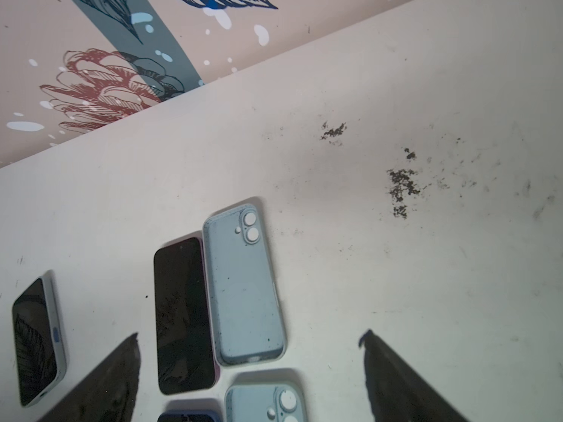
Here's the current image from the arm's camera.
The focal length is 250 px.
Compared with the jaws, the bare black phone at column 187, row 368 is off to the left.
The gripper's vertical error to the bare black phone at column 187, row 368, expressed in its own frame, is 17.1 centimetres down.
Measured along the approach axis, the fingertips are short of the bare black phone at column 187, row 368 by 10.2 centimetres.
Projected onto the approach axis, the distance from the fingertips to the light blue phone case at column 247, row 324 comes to 11.8 centimetres.
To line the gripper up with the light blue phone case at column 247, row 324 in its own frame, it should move 0.6 centimetres left and 12.9 centimetres down.
